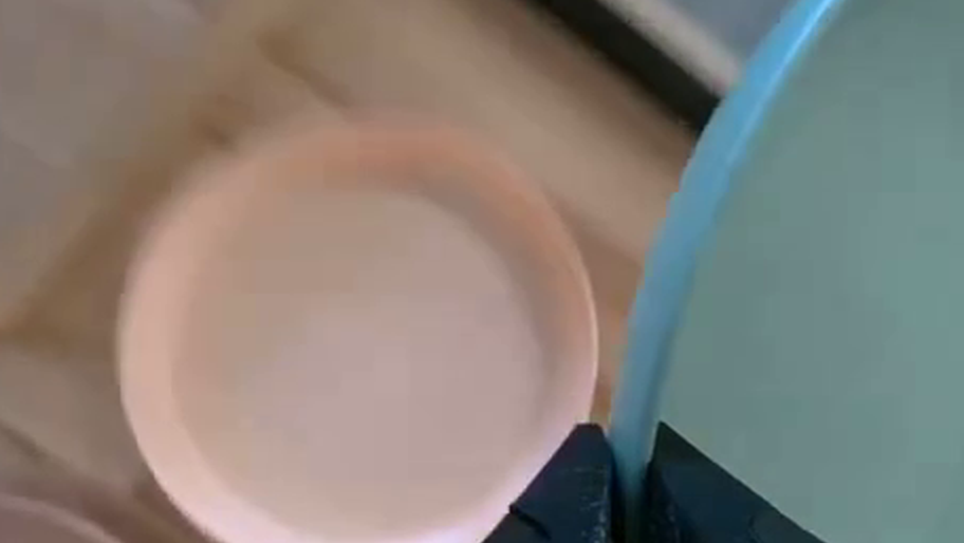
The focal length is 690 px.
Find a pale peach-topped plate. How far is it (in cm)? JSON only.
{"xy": [362, 353], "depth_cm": 29.7}
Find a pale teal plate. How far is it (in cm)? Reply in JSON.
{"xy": [927, 263], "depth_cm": 13.5}
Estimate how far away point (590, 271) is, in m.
0.32
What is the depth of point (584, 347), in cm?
31.5
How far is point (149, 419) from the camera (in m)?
0.26
